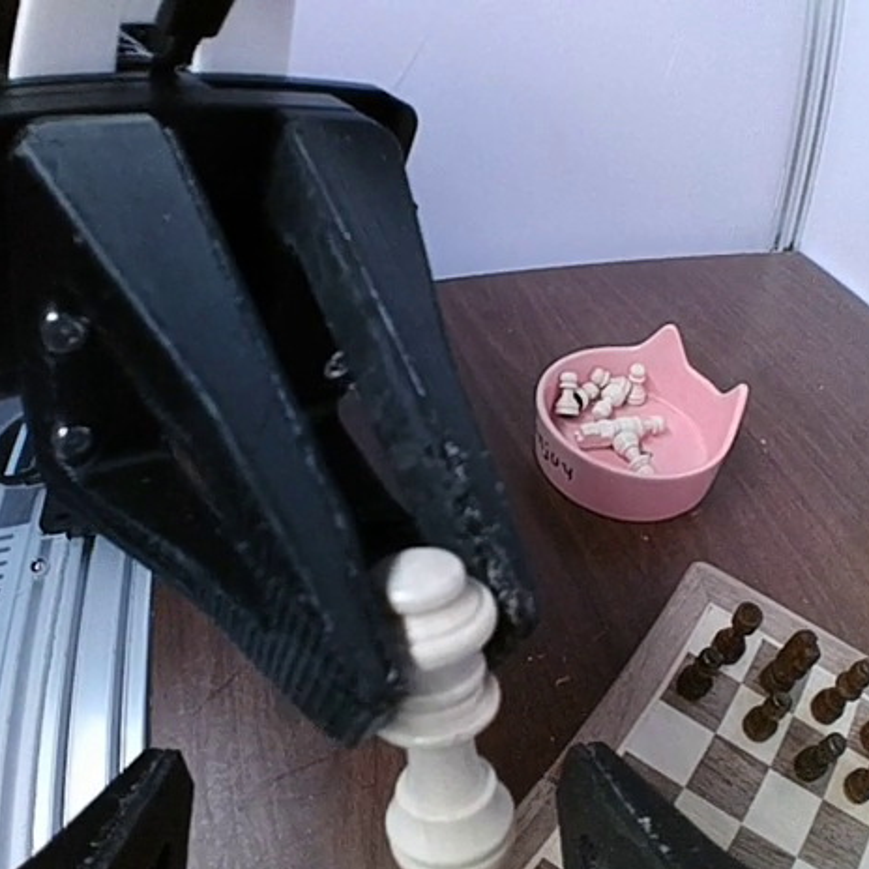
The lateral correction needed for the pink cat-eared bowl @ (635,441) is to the right.
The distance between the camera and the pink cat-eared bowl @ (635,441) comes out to 36.7 cm.
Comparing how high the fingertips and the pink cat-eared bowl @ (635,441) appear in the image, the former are lower.
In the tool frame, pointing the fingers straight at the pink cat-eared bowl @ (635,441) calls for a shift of 16.4 cm right and 5.8 cm down.
